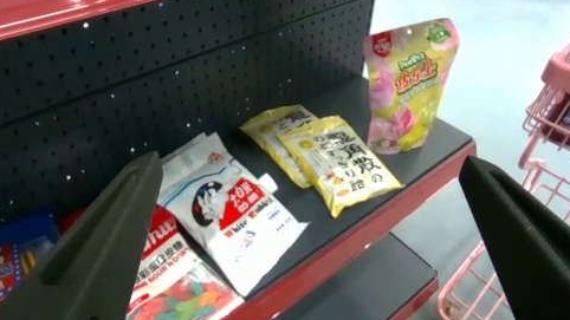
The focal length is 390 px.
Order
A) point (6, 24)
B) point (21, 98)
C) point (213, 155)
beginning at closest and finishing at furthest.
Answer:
point (6, 24) < point (21, 98) < point (213, 155)

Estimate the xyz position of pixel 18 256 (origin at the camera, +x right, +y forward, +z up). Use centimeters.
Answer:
(-34.4, 48.5, -12.5)

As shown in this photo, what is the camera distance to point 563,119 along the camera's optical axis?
52.0 cm

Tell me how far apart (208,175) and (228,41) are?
0.705ft

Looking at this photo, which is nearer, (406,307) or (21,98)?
(21,98)

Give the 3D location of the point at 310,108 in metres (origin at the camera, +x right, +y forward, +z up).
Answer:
(0.049, 0.763, 0.099)

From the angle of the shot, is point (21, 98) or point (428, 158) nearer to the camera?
point (21, 98)

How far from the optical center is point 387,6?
2602 mm

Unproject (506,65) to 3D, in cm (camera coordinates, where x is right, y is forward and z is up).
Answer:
(115.8, 204.3, 49.1)

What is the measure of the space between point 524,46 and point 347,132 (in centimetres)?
204.3

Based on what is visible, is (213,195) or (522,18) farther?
(522,18)

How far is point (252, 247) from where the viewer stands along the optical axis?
0.50 m

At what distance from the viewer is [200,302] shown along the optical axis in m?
0.46

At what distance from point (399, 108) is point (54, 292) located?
60.5 centimetres

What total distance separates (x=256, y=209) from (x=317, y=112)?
0.29 metres

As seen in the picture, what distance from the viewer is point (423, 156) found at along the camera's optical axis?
66.6 cm

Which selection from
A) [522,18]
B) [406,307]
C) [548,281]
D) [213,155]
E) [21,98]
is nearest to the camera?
[548,281]

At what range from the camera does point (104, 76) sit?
51.9 cm

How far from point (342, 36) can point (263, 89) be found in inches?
7.84

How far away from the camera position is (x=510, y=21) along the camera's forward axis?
2.43 m

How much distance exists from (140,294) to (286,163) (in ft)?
0.98

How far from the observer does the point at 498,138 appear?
1593mm

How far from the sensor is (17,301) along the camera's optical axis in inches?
2.82
